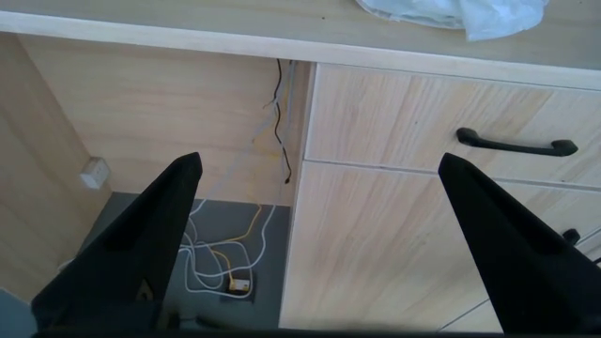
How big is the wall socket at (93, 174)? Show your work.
Real size: about 9.9 cm
Endpoints: (86, 184), (104, 160)
Apparent size = sqrt((104 - 86)^2 + (184 - 160)^2) = 30 px
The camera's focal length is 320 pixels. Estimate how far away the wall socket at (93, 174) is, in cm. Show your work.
Depth = focal length * real size / apparent size = 320 * 9.9 / 30 = 105.6 cm
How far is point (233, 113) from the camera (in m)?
0.951
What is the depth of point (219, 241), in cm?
119.2
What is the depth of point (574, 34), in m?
0.299
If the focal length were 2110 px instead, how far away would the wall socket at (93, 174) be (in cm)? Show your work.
Depth = focal length * real size / apparent size = 2110 * 9.9 / 30 = 696.3 cm
